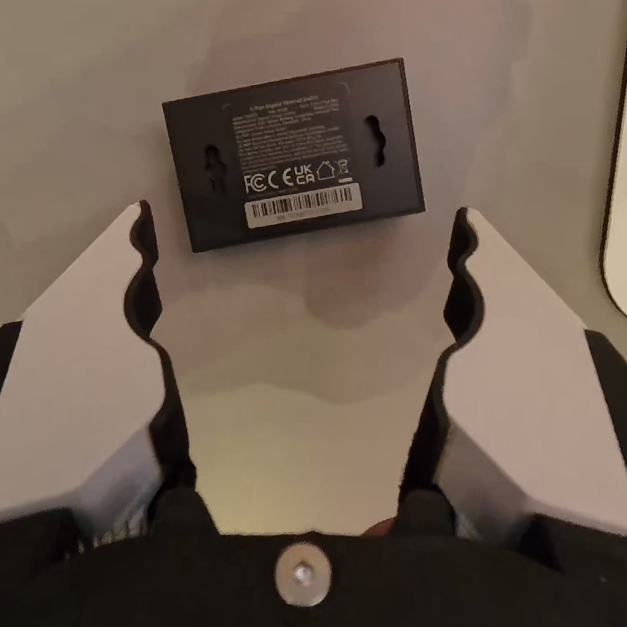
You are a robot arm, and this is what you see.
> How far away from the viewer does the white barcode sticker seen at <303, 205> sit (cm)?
15.9 centimetres
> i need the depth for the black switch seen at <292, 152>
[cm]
15.4 centimetres
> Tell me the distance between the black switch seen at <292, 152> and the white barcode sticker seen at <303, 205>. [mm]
18 millimetres
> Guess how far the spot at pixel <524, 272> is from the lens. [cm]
10.3 centimetres
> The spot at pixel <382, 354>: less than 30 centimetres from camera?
yes
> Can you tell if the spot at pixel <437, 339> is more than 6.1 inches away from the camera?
yes
